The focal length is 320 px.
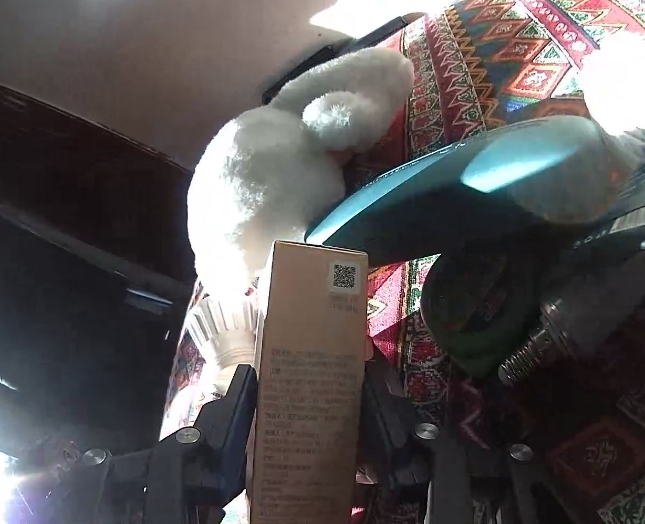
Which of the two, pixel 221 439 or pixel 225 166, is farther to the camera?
pixel 225 166

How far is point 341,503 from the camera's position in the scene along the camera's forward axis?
86 millimetres

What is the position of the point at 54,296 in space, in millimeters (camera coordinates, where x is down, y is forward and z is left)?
(140, 1206, 1345)

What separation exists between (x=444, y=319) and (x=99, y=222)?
61.52 inches

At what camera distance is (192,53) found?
42.4cm

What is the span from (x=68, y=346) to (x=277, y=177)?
168.7 centimetres

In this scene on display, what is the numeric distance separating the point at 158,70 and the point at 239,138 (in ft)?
1.49

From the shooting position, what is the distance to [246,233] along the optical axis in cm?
17.3

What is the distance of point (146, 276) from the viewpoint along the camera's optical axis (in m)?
1.43

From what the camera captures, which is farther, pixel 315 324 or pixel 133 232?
pixel 133 232

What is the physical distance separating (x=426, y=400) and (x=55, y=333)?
175.2cm

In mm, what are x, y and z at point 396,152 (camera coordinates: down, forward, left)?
(-80, 221, -54)

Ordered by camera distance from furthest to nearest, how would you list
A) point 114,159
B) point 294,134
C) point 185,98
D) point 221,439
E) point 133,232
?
1. point 133,232
2. point 114,159
3. point 185,98
4. point 294,134
5. point 221,439

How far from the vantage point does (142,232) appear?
127.5cm

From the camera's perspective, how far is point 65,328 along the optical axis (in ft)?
4.01

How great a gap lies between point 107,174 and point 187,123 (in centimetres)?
73.2

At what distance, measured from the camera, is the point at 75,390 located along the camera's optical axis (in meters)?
1.15

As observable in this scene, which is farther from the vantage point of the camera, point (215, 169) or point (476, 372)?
point (215, 169)

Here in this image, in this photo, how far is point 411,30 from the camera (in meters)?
0.29

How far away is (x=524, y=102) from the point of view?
0.15 m

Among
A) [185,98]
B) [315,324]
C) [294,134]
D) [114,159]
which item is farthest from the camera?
[114,159]

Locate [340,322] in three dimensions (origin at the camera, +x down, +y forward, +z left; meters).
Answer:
(0.020, 0.108, -0.006)
